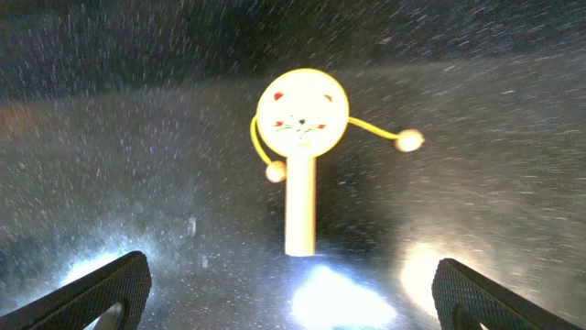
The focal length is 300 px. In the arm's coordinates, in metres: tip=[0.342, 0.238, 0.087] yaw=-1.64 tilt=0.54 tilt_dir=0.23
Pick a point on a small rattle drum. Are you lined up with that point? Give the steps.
Small rattle drum: pixel (300, 183)
Spot straight below the gripper: (312, 228)
Error right in the image ≈ -0.007 m
Error up in the image ≈ 0.024 m
Image right, in the arm's axes = (cos(yaw), sin(yaw)) = (cos(-1.64), sin(-1.64)) = (-0.069, -0.998)
Image up, in the arm's axes = (-sin(yaw), cos(yaw)) = (0.998, -0.069)
Move = error right · image right + error up · image up = -0.007 · (-0.069, -0.998) + 0.024 · (0.998, -0.069) = (0.024, 0.005) m
Goal = tip + move = (0.342, 0.238) + (0.024, 0.005) = (0.366, 0.243) m
Distance to move = √(0.024² + 0.005²) = 0.025 m
Lined up (within 0.02 m)? 0.025 ≥ 0.02, so no
